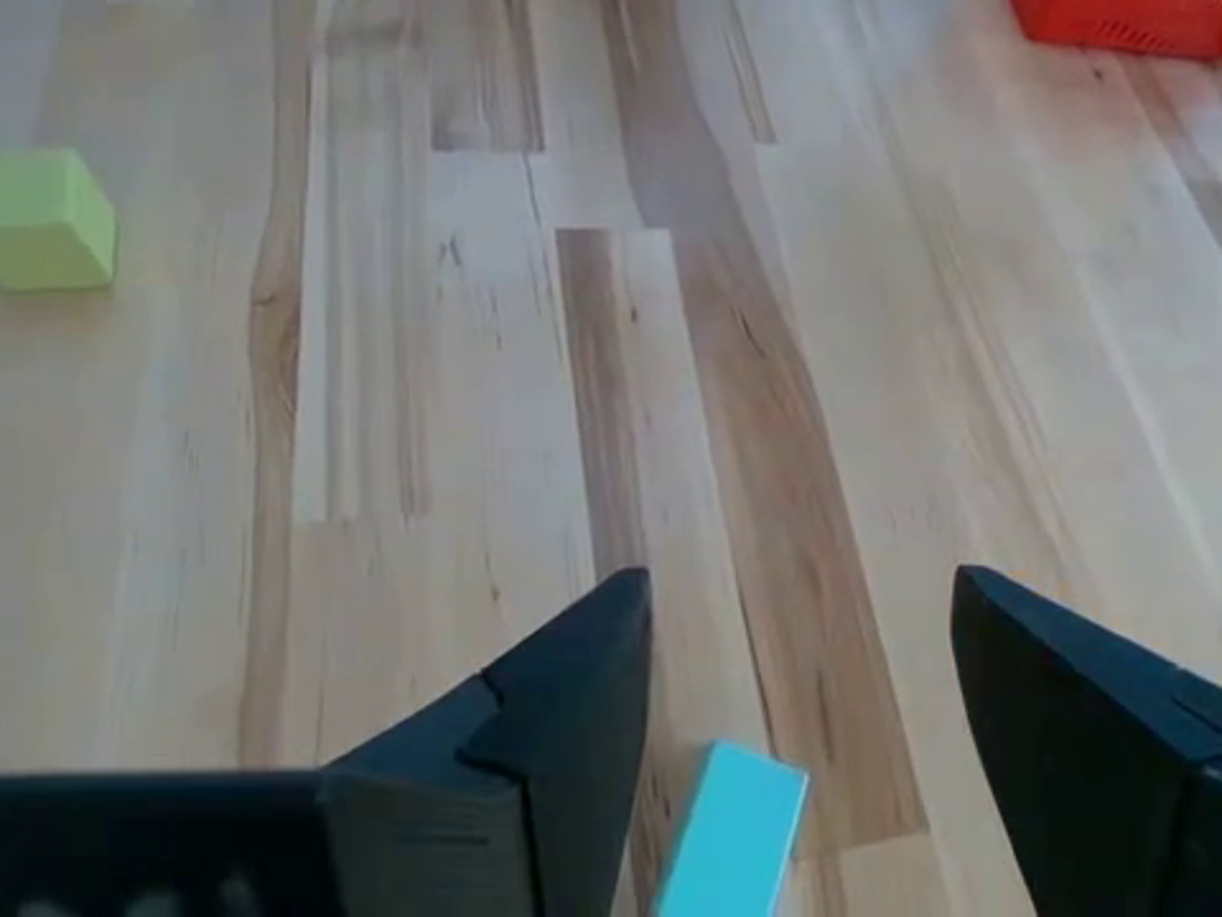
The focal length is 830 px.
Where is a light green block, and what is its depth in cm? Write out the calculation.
Pixel: (36, 225)
Edges: (31, 152), (37, 290)
Span in the image = sqrt((37 - 31)^2 + (290 - 152)^2) = 138 px
Real span: about 4.1 cm
Distance = focal length * real span / span in the image = 830 * 4.1 / 138 = 24.7 cm
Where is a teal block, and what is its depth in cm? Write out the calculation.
Pixel: (731, 857)
Edges: (686, 826), (787, 861)
Span in the image = sqrt((787 - 686)^2 + (861 - 826)^2) = 107 px
Real span: about 2.9 cm
Distance = focal length * real span / span in the image = 830 * 2.9 / 107 = 22.5 cm
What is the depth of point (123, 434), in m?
0.246
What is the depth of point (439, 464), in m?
0.263
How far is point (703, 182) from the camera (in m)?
0.343
